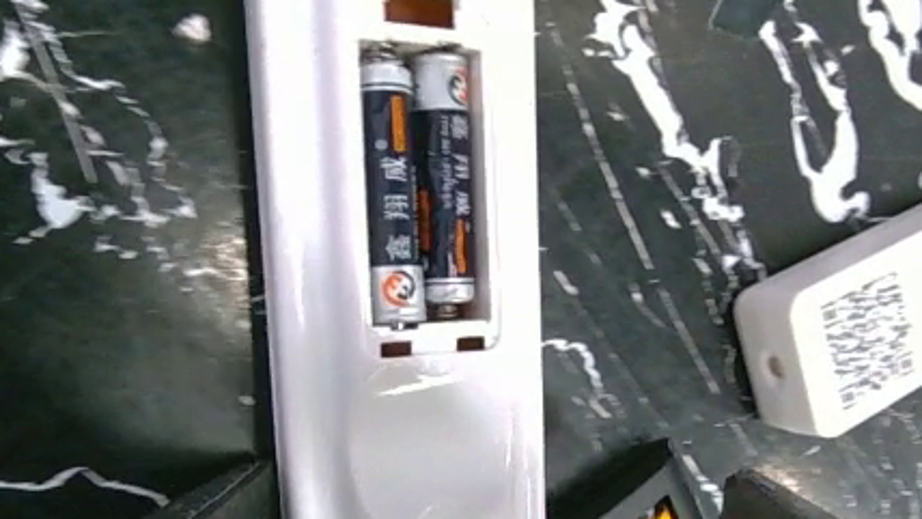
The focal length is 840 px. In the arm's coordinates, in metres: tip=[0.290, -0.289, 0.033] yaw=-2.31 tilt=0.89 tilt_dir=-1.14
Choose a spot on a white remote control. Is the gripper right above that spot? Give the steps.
White remote control: at (382, 440)
Where the gripper would land: (489, 489)
Gap right in the image ≈ -0.020 m
Gap up in the image ≈ 0.010 m
Image right, in the arm's axes = (cos(yaw), sin(yaw)) = (cos(-2.31), sin(-2.31)) = (-0.674, -0.739)
Image up, in the arm's axes = (-sin(yaw), cos(yaw)) = (0.739, -0.674)
Move = gap right × image right + gap up × image up = -0.020 × (-0.674, -0.739) + 0.010 × (0.739, -0.674) = (0.021, 0.008) m
Goal = tip + move = (0.290, -0.289) + (0.021, 0.008) = (0.311, -0.281) m
Distance to move = √(0.021² + 0.008²) = 0.022 m
Lined up (within 0.02 m)? 0.022 ≥ 0.02, so no
